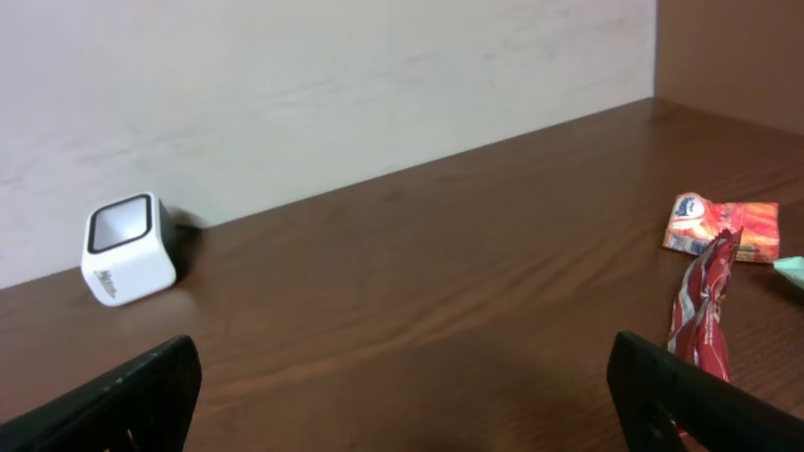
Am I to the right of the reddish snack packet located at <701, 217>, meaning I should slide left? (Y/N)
N
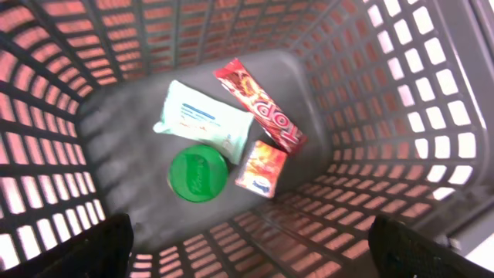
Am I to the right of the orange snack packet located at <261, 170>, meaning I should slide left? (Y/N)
N
